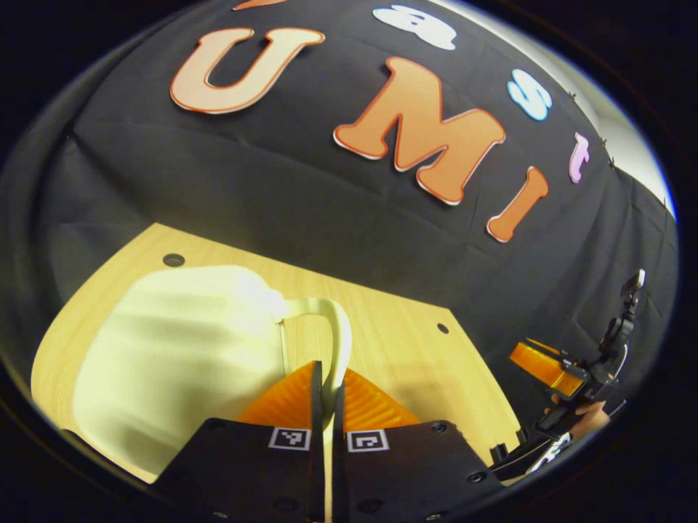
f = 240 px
More than 20 cm between the camera and the wooden table seen at column 403, row 349? Yes
I'd like the distance from the camera to the spot at column 430, row 242. ~67.0 cm
What distance is the spot at column 420, row 125 from the camera at? ~42.7 cm
The spot at column 450, row 192 is how far from the camera? ~55.5 cm
